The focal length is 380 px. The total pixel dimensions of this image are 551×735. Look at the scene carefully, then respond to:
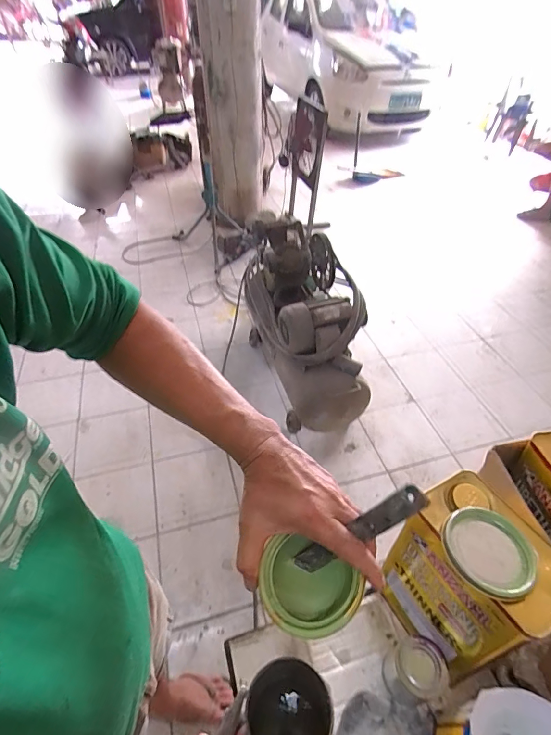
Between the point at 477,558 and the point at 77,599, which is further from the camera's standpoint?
the point at 477,558

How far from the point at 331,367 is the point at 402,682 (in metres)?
0.983

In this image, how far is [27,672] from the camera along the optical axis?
22.2cm

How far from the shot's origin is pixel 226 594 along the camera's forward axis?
1.248 meters

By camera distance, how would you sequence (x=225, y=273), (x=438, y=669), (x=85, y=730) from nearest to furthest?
(x=85, y=730), (x=438, y=669), (x=225, y=273)

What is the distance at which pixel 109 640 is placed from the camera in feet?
0.968

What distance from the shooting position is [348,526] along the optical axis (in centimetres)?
35.8

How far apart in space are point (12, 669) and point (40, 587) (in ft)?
0.147

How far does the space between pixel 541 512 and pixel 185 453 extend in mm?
1336

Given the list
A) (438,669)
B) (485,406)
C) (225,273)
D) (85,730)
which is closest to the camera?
(85,730)

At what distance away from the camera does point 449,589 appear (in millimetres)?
446

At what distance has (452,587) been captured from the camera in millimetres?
440

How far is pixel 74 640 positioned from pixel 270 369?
187.2cm

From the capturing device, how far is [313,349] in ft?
4.541

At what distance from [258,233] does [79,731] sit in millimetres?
1671

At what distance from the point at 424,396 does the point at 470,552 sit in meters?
1.525

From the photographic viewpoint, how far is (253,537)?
1.159 feet

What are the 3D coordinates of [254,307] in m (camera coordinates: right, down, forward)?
(-0.100, -0.285, 1.835)

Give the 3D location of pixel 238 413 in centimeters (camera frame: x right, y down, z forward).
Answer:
(-3.8, 4.6, 38.9)

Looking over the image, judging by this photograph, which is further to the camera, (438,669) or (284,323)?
(284,323)

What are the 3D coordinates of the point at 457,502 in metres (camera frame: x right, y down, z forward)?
(0.222, 0.164, 0.468)

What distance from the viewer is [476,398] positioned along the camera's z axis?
1832 millimetres

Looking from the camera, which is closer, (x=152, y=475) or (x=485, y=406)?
(x=152, y=475)
